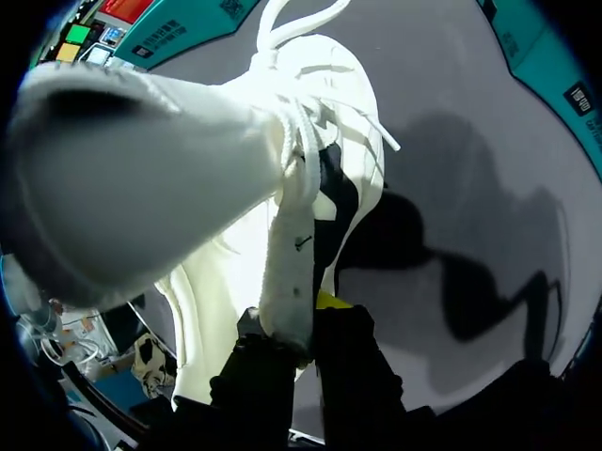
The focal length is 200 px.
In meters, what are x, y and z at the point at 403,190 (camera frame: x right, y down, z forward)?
(0.081, -0.022, 0.147)

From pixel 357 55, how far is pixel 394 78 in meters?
0.047

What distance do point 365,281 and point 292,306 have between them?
10.5 centimetres

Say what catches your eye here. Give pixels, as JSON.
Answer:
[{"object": "tongue", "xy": [289, 273]}]

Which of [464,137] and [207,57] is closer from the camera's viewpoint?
[464,137]

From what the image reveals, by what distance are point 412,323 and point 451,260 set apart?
68 mm

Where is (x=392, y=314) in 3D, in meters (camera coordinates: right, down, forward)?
(0.081, 0.088, 0.151)

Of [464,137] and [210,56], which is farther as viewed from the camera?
[210,56]

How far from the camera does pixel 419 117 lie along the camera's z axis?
137 millimetres

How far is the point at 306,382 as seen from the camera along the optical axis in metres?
0.181

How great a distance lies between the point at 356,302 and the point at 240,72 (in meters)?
0.292

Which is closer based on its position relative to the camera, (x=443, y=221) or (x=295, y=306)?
(x=295, y=306)

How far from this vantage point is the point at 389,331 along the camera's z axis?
152 mm

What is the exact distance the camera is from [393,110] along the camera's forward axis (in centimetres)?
14.5

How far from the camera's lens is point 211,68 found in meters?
0.215

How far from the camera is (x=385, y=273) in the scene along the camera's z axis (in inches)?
6.06

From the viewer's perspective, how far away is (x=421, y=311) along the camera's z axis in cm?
14.2

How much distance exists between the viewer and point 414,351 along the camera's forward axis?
14.2 centimetres
